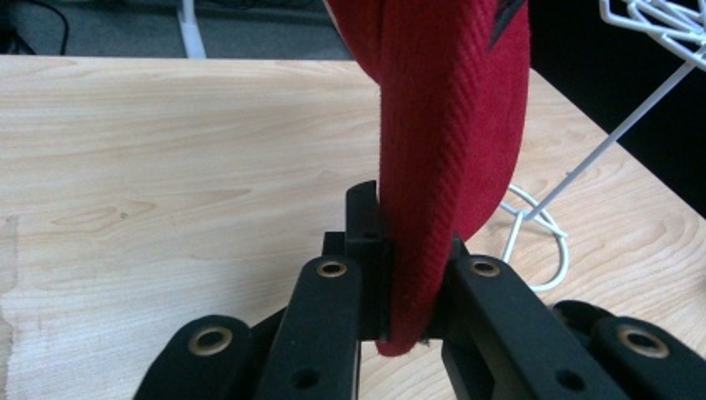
range to the red brim at pixel [450, 142] (cm)	6.6
pixel [84, 199] distance from viewpoint (cm)	25.6
far object pixel [193, 45] vs pixel [142, 184]	pixel [193, 45]
